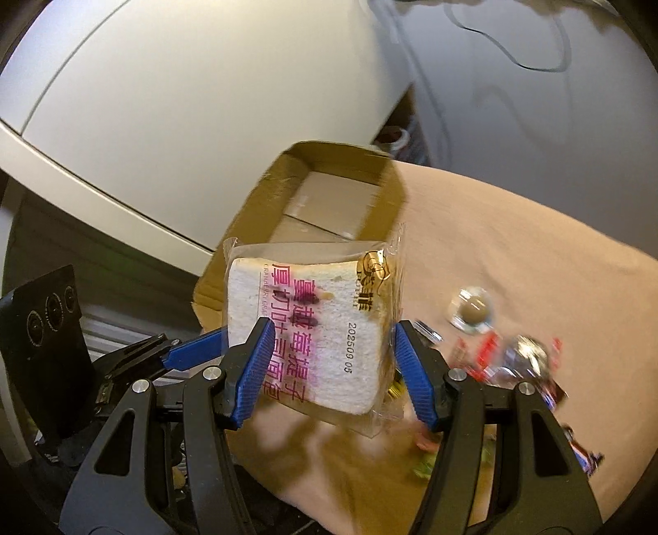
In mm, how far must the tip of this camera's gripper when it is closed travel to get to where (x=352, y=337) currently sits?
24

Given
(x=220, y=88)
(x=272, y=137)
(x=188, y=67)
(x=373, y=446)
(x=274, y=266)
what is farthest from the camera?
(x=272, y=137)

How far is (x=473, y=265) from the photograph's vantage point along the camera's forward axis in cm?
20.3

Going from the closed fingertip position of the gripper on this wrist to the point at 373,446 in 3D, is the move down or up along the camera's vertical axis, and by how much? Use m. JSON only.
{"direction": "down", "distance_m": 0.127}

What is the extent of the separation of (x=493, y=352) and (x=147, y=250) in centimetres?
38.4

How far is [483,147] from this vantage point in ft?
1.928

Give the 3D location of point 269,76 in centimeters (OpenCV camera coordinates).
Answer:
(-9.1, -27.6, 29.8)

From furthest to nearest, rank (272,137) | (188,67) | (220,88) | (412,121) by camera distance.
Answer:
(412,121)
(272,137)
(220,88)
(188,67)

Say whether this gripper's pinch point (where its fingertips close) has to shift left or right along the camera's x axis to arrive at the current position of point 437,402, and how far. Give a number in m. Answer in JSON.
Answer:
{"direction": "right", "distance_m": 0.032}

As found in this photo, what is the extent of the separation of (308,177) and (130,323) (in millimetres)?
449

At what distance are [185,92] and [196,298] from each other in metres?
0.270

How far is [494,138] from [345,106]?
0.438 m

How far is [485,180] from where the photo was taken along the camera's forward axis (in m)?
0.705

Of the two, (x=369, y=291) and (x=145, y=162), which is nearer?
(x=369, y=291)

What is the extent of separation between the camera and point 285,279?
12.7 cm

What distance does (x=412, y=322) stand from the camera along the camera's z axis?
21.4 cm

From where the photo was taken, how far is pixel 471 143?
60.5 cm

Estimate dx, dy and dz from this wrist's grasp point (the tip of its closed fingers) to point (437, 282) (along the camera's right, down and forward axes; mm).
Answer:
(96, -16, 87)

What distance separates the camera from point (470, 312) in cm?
18.3

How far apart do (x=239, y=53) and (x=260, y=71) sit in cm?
4.6

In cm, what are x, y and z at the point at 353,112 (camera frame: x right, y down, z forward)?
(4.4, -29.3, 43.8)

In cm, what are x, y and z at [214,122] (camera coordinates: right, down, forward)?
(-15.5, -18.5, 27.7)

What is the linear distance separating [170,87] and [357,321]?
1.105 ft

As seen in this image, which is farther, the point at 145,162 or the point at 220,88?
the point at 220,88

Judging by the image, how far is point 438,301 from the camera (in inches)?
8.24

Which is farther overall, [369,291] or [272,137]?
[272,137]

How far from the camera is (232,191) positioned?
1.109 ft
